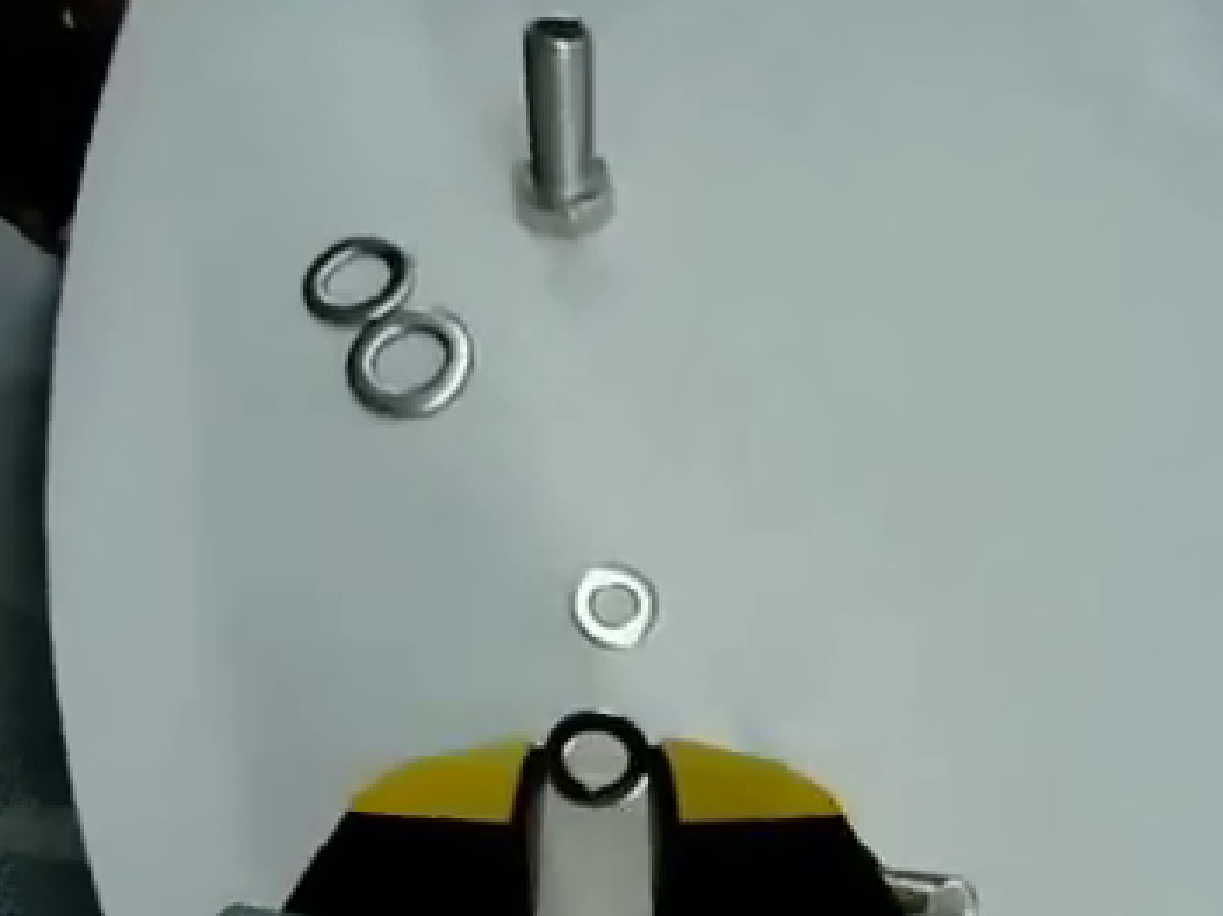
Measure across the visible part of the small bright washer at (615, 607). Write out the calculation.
Real size ≈ 2.1 cm
Endpoints: (569, 607), (656, 607)
Apparent size = 656 - 569 = 87 px
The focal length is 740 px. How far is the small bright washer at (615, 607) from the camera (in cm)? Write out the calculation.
Distance = focal length · real size / apparent size = 740 · 2.1 / 87 = 17.9 cm
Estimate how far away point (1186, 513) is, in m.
0.177
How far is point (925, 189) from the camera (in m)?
0.247
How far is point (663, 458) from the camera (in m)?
0.192
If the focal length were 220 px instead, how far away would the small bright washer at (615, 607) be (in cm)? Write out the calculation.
Distance = focal length · real size / apparent size = 220 · 2.1 / 87 = 5.3 cm
